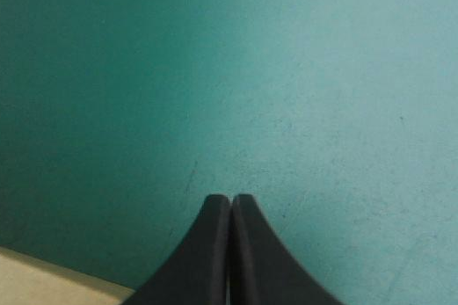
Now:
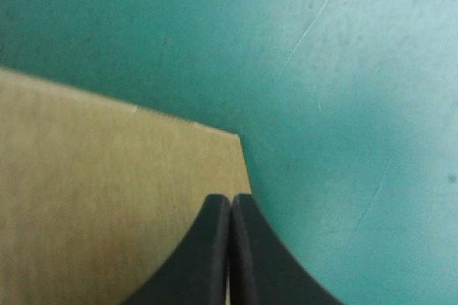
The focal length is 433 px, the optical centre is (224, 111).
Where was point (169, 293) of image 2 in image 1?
on the gripper
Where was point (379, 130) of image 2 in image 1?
out of view
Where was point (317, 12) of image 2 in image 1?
[286, 226]
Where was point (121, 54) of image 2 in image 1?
[131, 241]
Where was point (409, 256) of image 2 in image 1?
out of view
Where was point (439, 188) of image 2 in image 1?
out of view
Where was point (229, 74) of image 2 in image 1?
hidden
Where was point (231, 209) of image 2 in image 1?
on the gripper
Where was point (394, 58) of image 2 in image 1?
[339, 266]
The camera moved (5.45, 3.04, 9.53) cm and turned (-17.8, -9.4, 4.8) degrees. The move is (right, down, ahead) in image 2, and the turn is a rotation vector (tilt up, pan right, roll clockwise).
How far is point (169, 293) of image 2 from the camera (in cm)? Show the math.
Match in image 1: it moves with the camera, so can't triangulate
Estimated depth ≈ 7.3 cm
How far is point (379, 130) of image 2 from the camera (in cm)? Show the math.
Match in image 1: out of view, so can't triangulate
Estimated depth ≈ 23.0 cm
